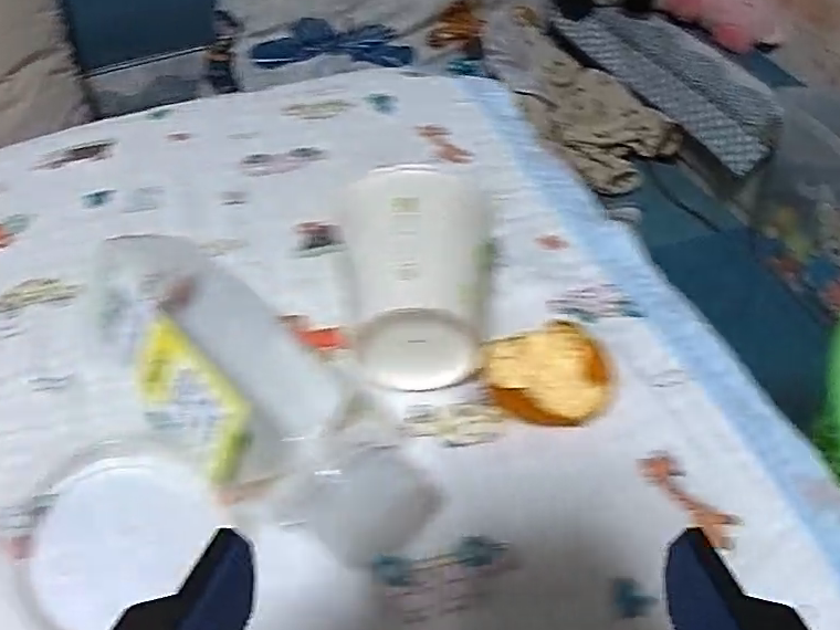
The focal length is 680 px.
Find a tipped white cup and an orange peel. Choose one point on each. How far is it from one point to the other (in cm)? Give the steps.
Tipped white cup: pixel (413, 274), depth ≈ 26.4 cm
Orange peel: pixel (552, 374), depth ≈ 28.2 cm
Gap across the image ≈ 6.9 cm
Depth gap = 28.2 − 26.4 = 1.8 cm
Straight-line distance = √(gap across the image² + depth gap²) = √(6.9² + 1.8²) = 7.1 cm
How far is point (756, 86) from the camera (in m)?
0.923
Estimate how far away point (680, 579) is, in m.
0.105
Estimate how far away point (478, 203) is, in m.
0.305
